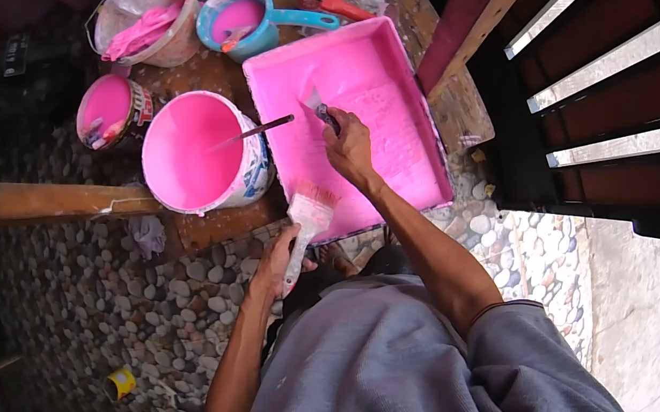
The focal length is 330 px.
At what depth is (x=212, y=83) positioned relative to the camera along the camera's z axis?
0.633 m

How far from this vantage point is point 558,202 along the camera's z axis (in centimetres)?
82.6

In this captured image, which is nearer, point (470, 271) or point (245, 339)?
point (470, 271)

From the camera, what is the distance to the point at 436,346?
30.0cm

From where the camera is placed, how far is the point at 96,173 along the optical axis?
152.6 centimetres

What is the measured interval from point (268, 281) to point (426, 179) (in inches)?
12.41

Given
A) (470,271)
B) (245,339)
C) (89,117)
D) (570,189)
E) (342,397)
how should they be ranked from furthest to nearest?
(570,189) → (89,117) → (245,339) → (470,271) → (342,397)

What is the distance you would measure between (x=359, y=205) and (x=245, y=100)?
1.012 feet

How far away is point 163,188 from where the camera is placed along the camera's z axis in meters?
0.469

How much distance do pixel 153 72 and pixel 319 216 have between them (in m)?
0.518

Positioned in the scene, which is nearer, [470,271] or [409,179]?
[470,271]

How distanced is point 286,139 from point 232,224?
7.86 inches

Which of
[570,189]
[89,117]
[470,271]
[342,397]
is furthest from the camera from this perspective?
[570,189]

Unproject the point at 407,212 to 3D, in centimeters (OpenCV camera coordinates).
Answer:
(9.7, 0.8, 40.8)

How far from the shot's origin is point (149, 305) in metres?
1.447

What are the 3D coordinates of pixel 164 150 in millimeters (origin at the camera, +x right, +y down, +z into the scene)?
(-274, -94, 496)

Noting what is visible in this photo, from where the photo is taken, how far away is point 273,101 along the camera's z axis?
58.1cm

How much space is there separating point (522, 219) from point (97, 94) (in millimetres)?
1568

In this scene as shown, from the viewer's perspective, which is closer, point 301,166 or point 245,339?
point 245,339

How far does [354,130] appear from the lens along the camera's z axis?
1.512 feet

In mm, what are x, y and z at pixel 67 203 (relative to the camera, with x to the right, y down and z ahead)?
(-340, -5, 330)

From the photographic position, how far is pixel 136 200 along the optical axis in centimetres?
50.2

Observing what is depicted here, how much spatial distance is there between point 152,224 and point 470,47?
62.2 cm
